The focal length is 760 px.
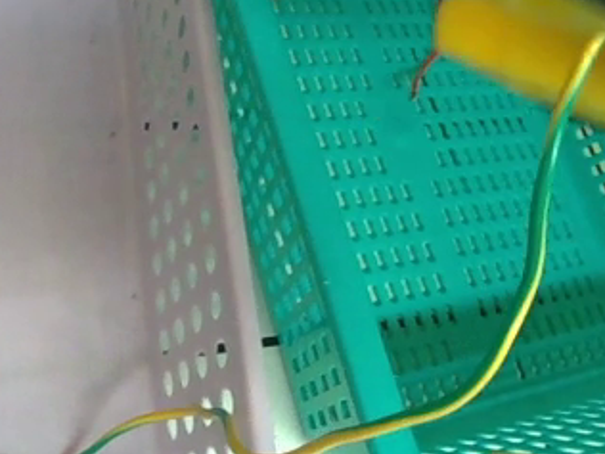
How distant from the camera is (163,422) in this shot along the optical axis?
267 millimetres

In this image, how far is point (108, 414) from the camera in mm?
268

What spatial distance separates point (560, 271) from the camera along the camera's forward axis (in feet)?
1.28

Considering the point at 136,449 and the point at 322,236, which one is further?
the point at 136,449

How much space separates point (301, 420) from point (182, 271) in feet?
0.27

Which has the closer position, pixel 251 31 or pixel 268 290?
pixel 251 31

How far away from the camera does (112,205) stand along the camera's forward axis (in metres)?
0.30

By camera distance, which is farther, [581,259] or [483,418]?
[581,259]

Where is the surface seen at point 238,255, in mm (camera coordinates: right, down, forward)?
(-19, 8, 225)

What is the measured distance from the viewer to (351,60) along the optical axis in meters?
0.38

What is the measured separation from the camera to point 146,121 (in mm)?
299

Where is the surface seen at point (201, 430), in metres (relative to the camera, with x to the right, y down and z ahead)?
(-0.032, 0.063, 0.235)

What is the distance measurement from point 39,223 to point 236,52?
103 mm

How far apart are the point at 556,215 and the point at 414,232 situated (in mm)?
89

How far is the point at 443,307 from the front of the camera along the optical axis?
0.35 metres

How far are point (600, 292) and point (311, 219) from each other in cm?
23.6

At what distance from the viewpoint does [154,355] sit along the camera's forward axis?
0.28 m
